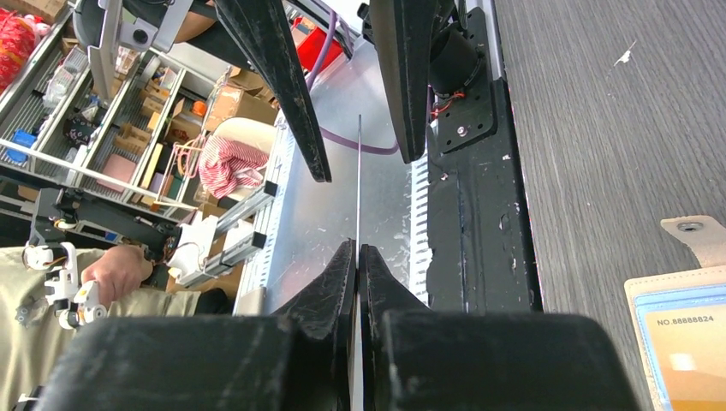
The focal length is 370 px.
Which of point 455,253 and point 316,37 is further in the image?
point 316,37

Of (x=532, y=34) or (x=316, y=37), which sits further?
(x=316, y=37)

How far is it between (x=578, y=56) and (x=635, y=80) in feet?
0.211

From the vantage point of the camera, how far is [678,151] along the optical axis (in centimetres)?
24.7

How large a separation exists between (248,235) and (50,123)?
362.8 cm

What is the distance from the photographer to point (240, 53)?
4.618ft

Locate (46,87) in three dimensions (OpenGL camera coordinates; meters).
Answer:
(-2.861, 1.071, -3.290)

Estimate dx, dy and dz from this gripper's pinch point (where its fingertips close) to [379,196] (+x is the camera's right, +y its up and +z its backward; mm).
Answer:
(22, 31, -335)

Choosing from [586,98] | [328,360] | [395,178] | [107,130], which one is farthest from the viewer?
[107,130]

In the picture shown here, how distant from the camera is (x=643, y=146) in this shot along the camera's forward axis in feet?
0.868

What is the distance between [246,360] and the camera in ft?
0.101

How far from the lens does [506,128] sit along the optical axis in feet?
1.207

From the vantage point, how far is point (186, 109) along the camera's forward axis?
4099 millimetres

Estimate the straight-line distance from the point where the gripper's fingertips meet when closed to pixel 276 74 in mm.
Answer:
75

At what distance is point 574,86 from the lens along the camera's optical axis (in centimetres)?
32.7

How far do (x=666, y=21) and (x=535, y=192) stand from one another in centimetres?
16.1

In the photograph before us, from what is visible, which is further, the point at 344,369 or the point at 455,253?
the point at 455,253

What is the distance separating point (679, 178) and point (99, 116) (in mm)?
4385

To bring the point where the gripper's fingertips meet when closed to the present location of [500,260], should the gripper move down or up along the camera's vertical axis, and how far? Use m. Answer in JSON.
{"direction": "down", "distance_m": 0.030}

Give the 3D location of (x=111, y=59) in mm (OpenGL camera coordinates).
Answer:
(-400, 233, -578)

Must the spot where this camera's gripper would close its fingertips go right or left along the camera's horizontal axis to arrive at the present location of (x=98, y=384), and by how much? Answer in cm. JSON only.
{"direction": "left", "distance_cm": 1.9}

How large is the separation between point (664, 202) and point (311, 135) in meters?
0.252

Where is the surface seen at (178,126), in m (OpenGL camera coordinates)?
(-2.005, 0.867, -3.952)

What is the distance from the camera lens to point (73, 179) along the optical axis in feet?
10.726

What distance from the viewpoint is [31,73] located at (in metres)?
3.183

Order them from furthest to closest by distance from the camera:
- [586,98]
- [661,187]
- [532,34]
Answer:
[532,34], [586,98], [661,187]

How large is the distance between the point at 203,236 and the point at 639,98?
920 mm
